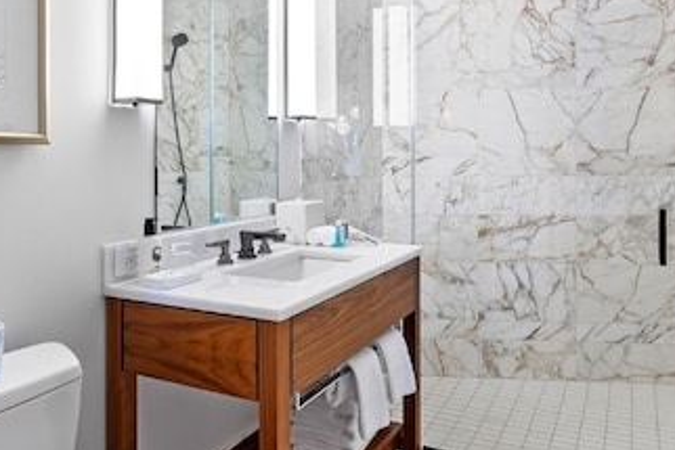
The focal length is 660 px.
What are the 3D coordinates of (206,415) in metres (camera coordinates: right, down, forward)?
(-0.42, 0.61, 2.22)

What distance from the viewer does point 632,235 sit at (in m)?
2.96

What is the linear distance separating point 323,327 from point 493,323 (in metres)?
1.70

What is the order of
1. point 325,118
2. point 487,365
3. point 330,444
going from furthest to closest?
point 487,365 > point 325,118 > point 330,444

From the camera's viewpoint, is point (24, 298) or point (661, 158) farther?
point (661, 158)

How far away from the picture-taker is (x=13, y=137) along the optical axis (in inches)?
59.1

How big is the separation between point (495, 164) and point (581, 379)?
1078mm

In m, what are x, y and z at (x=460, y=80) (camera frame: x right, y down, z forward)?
(0.59, -0.69, 3.06)

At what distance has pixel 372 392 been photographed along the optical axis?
1920mm

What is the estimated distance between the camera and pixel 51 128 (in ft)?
5.34

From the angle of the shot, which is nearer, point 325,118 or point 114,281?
point 114,281

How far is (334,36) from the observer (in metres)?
2.59

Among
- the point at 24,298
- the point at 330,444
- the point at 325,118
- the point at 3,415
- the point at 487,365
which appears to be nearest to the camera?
the point at 3,415

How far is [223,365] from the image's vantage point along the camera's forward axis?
1612 millimetres

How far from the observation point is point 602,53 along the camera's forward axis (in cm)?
288

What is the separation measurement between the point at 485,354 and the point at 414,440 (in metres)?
0.97

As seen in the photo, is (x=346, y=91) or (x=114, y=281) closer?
(x=114, y=281)

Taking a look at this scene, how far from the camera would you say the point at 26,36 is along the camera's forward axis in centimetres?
153

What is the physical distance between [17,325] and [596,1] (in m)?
2.63

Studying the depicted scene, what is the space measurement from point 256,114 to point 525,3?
1.49m

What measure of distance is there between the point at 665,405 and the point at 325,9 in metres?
2.19

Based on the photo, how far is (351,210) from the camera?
110 inches

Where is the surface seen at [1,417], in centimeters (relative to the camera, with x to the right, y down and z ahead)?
(-64, 37, 134)
